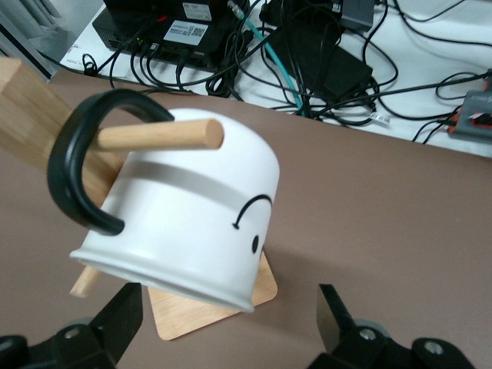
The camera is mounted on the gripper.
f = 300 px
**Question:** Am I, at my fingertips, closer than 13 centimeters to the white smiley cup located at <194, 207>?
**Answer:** yes

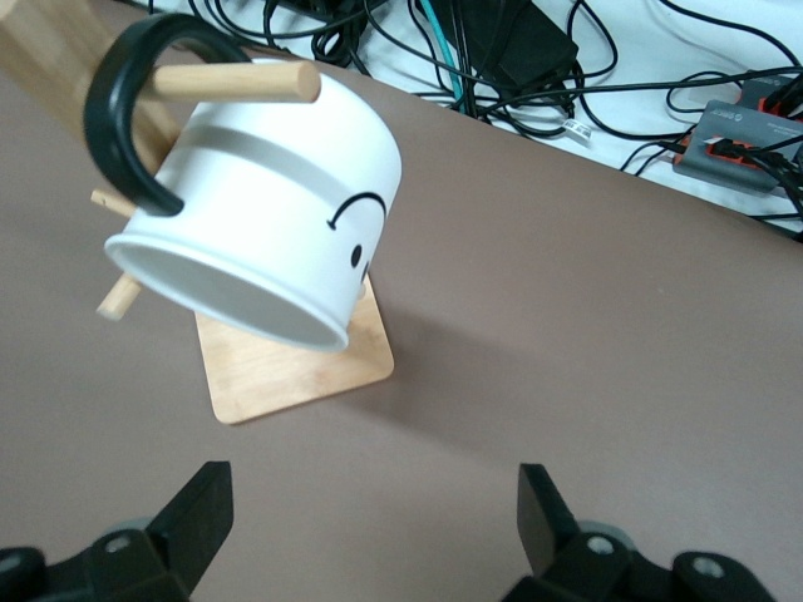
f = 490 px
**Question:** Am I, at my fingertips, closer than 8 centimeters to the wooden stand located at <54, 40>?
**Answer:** no

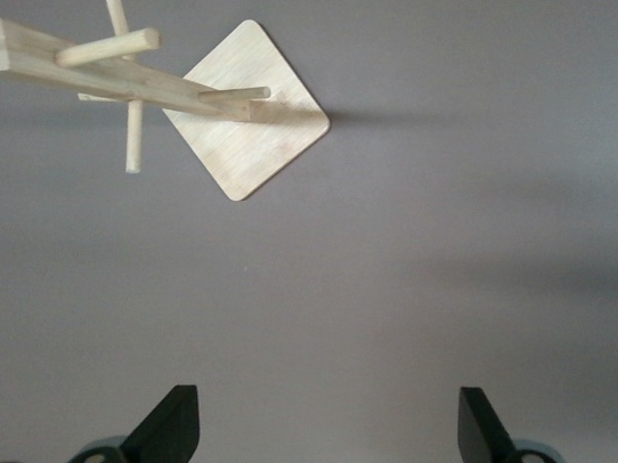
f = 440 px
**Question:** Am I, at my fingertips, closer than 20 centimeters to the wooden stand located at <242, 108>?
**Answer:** no

